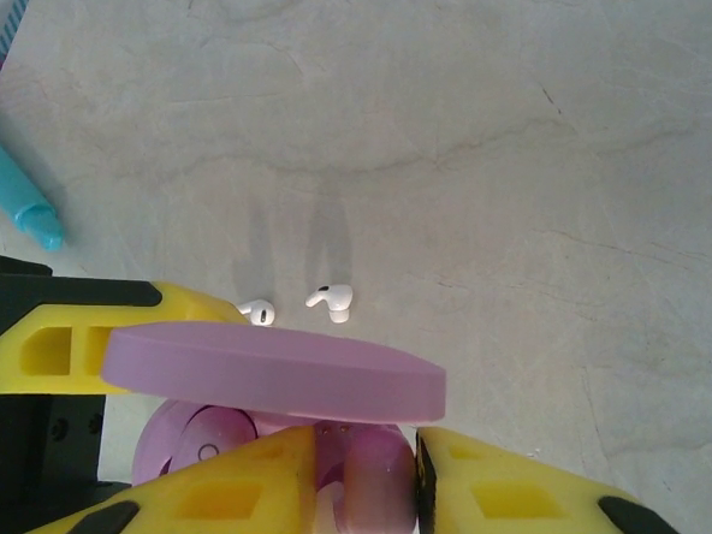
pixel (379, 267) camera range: 0.280 metres
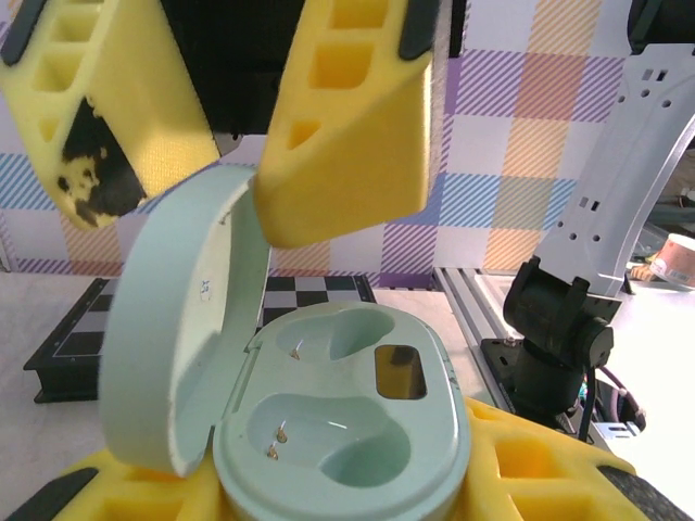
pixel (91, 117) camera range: 0.085 metres
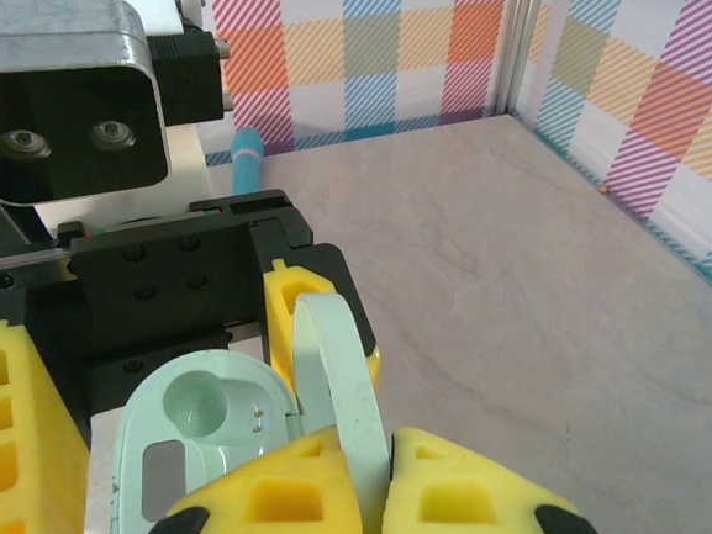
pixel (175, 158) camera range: 0.151 metres
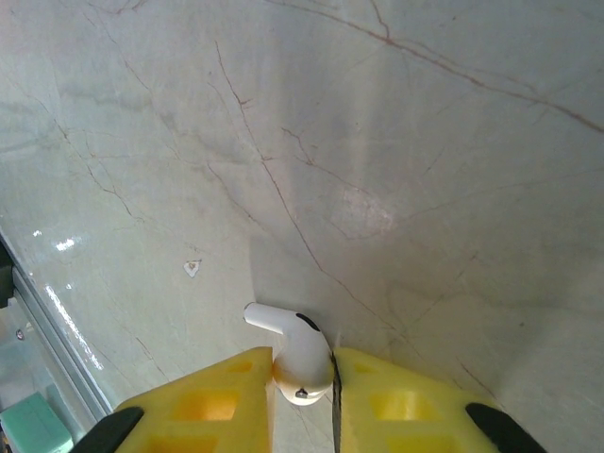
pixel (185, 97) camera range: 0.103 metres
